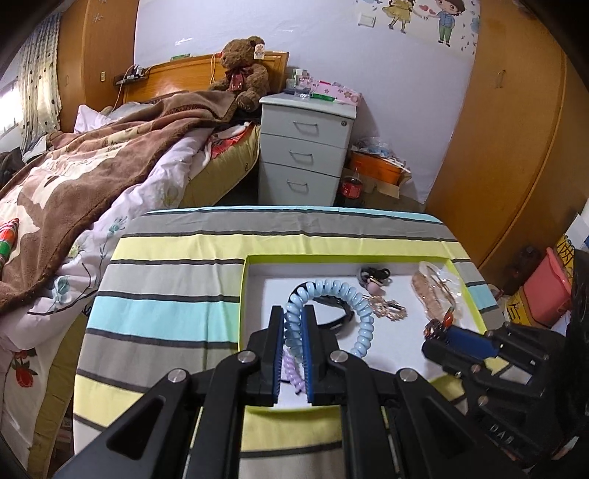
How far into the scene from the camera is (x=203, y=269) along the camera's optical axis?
0.816ft

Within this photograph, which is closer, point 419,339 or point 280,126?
point 419,339

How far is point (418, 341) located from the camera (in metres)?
0.21

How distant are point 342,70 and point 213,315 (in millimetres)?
1354

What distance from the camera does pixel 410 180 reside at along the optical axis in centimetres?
127.1

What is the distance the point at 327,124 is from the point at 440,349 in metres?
0.89

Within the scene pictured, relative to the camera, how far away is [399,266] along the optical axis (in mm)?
266

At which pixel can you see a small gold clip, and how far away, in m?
[386,308], 0.234 m

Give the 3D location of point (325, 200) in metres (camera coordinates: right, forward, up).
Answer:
(0.166, 1.054, 0.253)

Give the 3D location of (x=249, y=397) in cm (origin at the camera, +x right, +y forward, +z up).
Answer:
(-1.4, 6.6, -5.0)

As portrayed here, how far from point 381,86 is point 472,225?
2.908ft

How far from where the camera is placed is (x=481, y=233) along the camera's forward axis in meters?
0.64

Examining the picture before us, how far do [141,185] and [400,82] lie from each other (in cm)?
133.4

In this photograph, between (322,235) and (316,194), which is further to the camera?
(316,194)

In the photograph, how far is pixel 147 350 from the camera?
0.559 ft

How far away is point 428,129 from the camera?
39.97 inches

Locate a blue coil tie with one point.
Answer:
(366, 319)

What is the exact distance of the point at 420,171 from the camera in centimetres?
120.8

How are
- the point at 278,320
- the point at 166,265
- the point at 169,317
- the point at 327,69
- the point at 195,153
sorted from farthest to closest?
the point at 327,69 > the point at 195,153 > the point at 166,265 > the point at 169,317 > the point at 278,320
